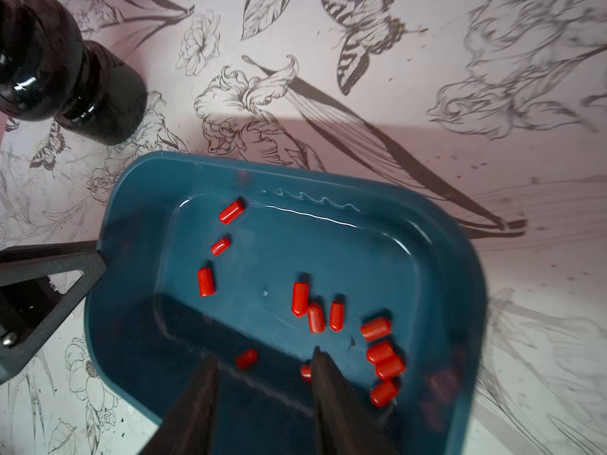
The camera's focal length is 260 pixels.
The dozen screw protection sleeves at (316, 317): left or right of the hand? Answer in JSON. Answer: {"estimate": "right"}
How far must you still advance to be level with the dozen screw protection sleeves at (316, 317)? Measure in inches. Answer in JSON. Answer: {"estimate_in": 3.0}
